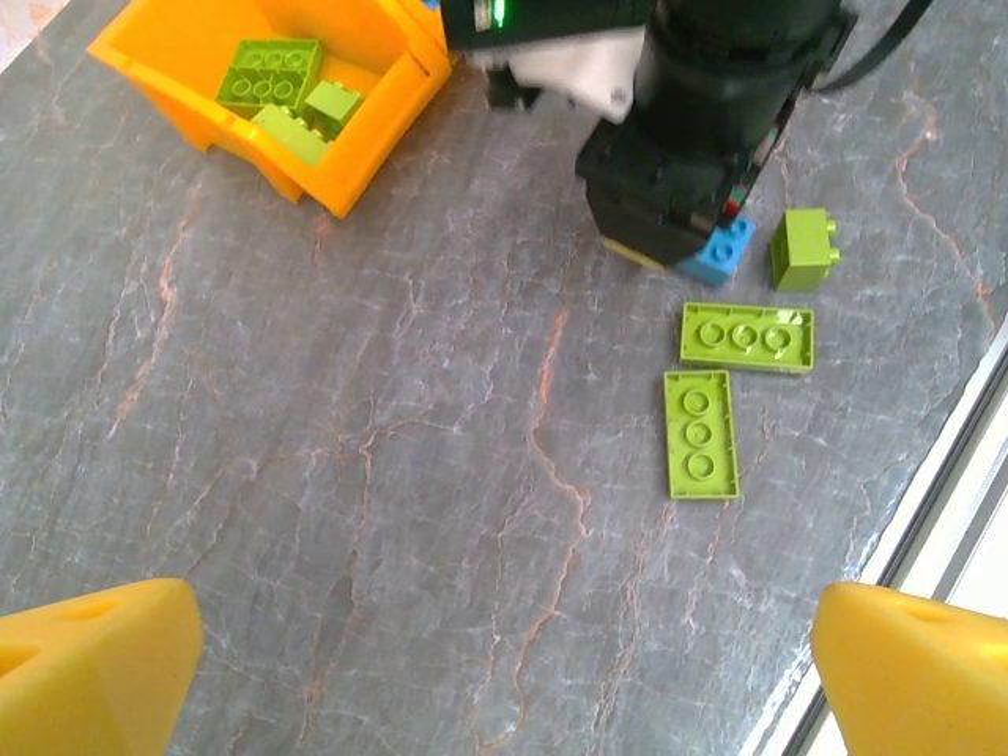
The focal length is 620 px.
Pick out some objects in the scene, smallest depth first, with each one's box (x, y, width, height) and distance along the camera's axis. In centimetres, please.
1. green toy brick: [772, 208, 69, 83]; 30.4 cm
2. green toy brick: [665, 370, 75, 129]; 30.5 cm
3. green toy brick: [680, 302, 134, 71]; 31.7 cm
4. green toy brick: [254, 104, 75, 61]; 38.1 cm
5. green toy brick: [306, 82, 58, 57]; 38.2 cm
6. orange plastic bin: [90, 0, 360, 217]; 40.5 cm
7. green toy brick: [216, 39, 107, 81]; 41.4 cm

